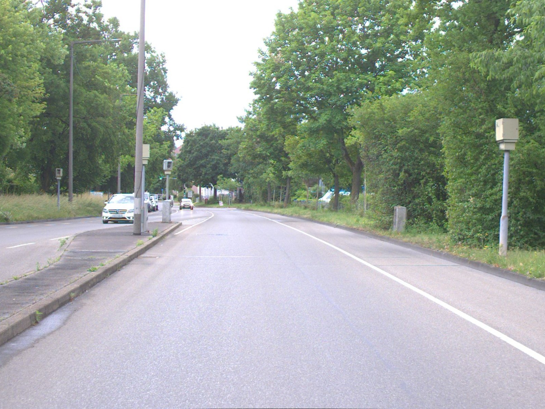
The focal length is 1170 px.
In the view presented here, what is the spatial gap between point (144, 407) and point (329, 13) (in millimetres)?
63140

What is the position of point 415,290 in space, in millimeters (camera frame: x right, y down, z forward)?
(2239, 1332, 18295)

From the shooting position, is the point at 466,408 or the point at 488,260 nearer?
the point at 466,408

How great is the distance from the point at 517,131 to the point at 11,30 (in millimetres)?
40268

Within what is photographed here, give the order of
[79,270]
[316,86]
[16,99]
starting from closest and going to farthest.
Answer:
1. [79,270]
2. [16,99]
3. [316,86]

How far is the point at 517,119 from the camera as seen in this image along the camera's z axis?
24.2 m

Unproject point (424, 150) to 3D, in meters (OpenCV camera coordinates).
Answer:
(5.13, -1.82, 39.43)

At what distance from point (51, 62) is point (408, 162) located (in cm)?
3384

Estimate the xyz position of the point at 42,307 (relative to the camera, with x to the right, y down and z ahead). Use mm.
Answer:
(-2699, 1204, 13686)

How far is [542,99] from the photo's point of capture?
24.0m

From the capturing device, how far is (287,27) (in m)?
68.6

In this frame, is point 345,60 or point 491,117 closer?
point 491,117

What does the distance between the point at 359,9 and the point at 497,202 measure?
4024cm

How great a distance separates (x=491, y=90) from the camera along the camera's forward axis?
2777 cm

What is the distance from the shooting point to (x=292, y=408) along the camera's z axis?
826 centimetres

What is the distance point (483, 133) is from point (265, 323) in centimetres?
1658

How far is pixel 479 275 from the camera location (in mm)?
21999

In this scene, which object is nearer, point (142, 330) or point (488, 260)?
point (142, 330)

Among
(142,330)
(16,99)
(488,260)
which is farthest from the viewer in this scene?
(16,99)

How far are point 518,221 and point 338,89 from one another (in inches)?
1582

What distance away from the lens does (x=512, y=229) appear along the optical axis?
24.4 meters

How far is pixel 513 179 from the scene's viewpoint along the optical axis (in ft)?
88.5

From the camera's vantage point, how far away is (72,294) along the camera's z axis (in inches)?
614
